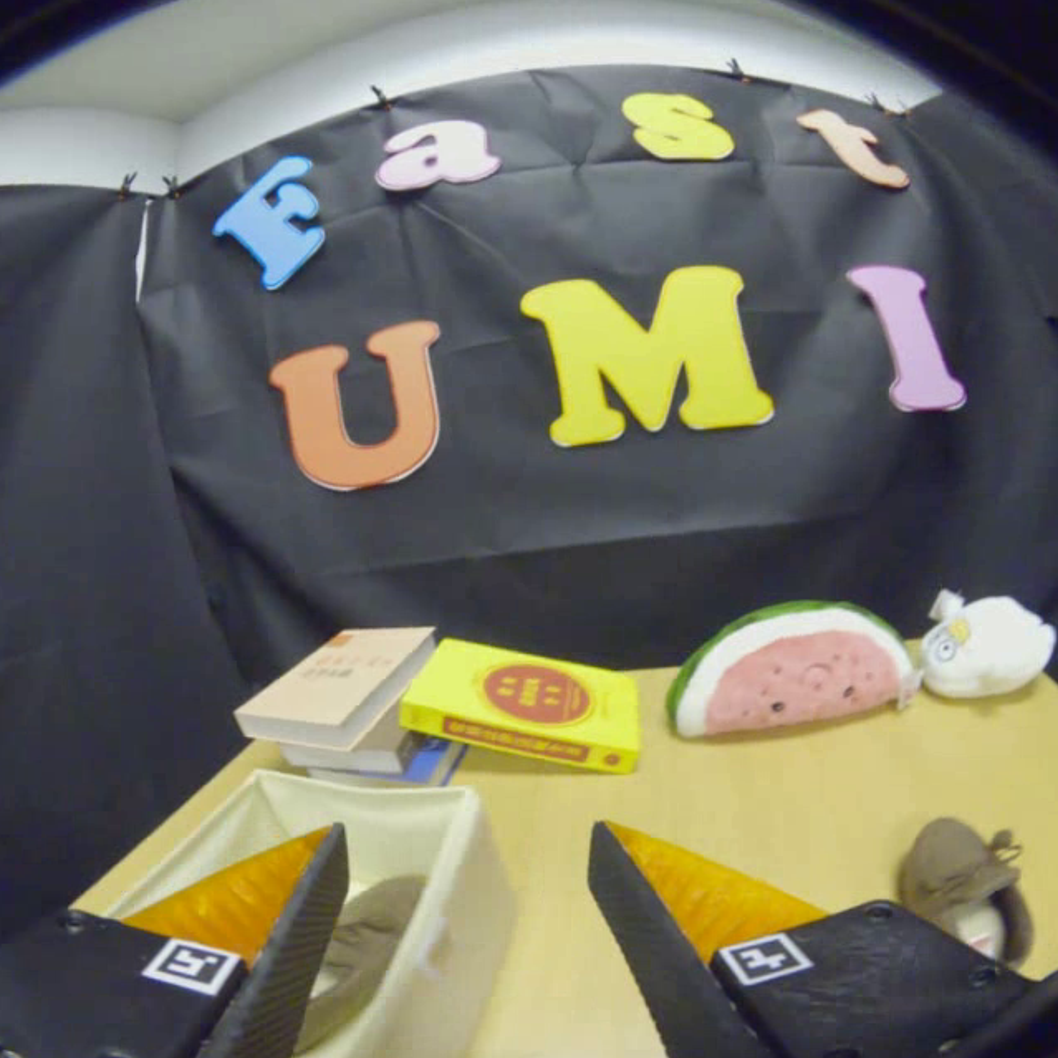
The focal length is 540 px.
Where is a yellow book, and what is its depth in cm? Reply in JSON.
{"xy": [529, 702], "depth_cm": 56.6}
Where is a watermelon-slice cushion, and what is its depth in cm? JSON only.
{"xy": [793, 669], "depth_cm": 49.4}
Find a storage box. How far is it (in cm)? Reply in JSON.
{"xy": [466, 918], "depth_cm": 25.0}
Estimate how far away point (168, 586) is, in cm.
90.6
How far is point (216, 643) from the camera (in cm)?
99.0
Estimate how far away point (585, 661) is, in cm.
86.7
